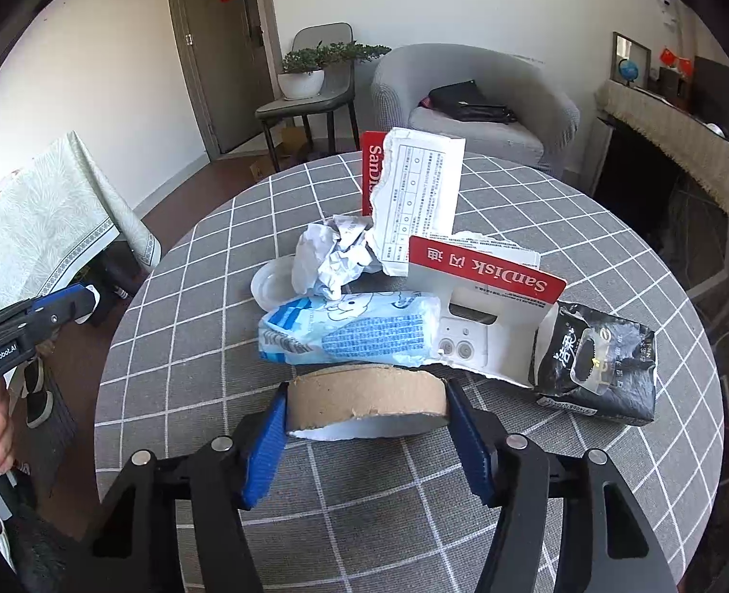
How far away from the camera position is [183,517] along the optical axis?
9.1 centimetres

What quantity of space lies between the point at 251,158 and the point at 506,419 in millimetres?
2190

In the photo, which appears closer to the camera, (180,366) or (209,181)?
(180,366)

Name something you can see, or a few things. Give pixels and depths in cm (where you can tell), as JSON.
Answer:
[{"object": "black bag", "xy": [597, 364], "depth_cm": 10.1}, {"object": "cardboard ring", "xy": [367, 396]}, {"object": "blue wrapper", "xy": [350, 332], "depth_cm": 10.2}]

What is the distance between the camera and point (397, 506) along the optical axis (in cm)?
9.7

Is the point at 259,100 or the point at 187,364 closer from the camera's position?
the point at 187,364

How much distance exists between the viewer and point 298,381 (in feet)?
0.336

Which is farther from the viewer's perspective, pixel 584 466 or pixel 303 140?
pixel 303 140

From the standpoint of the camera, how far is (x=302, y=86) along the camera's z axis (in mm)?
1081

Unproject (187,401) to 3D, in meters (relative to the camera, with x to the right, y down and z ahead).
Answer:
(-0.098, 0.057, 0.134)

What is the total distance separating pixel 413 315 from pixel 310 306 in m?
0.054

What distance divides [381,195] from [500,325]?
93 mm

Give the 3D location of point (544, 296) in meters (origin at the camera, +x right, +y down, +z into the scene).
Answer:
(0.083, 0.000, 0.118)

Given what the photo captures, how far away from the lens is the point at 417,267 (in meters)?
0.142

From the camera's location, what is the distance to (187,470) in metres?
0.064

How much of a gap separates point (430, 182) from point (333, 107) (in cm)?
121.4

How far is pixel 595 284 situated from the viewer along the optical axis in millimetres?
163

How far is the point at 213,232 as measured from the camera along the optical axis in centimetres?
23.9
